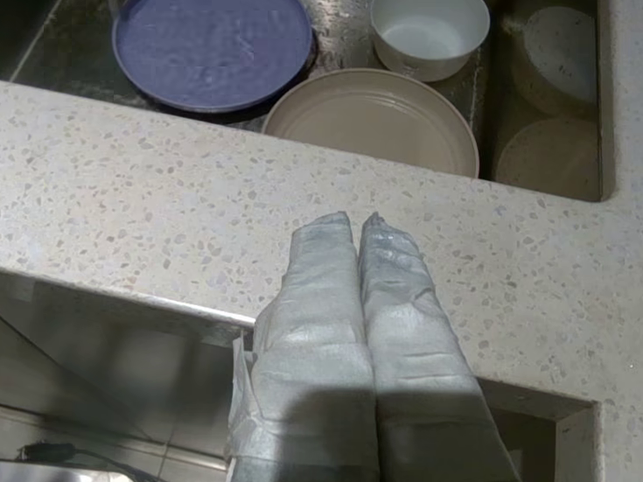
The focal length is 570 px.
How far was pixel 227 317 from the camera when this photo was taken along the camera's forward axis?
230mm

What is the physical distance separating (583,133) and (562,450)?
0.181 meters

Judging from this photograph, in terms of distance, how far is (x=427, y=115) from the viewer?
1.824ft

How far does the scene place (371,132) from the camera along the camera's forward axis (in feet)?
1.795

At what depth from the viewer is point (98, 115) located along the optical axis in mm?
277

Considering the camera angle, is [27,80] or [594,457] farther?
[27,80]

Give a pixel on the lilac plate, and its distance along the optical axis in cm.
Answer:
(213, 37), 58.0 cm

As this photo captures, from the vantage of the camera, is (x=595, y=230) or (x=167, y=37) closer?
(x=595, y=230)

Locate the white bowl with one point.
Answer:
[429,24]

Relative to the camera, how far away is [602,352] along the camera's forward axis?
23.3 cm

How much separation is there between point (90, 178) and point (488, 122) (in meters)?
0.409

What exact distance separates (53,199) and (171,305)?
0.077 meters

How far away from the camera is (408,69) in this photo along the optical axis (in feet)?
1.897

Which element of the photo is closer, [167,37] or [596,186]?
[596,186]

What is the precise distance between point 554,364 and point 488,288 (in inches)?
1.58

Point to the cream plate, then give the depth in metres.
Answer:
[371,121], 0.553 metres

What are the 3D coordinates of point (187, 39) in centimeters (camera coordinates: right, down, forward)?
(-13.7, -20.4, 57.6)

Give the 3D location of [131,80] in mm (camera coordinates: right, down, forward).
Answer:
(-181, -152, 535)

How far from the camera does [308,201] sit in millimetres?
259

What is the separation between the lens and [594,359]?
0.760 ft
